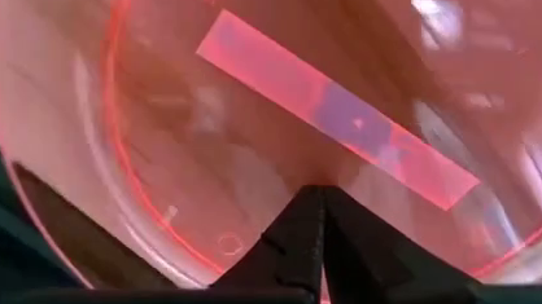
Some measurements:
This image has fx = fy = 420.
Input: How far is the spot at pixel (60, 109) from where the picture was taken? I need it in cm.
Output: 12.8 cm
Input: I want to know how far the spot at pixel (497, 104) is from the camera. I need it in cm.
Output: 10.9 cm
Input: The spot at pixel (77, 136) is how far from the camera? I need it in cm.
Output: 13.1 cm
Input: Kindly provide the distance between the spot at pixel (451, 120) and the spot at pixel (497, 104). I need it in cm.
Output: 1.2 cm
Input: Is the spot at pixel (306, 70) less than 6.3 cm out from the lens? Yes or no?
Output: No
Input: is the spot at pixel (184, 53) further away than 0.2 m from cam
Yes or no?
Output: No
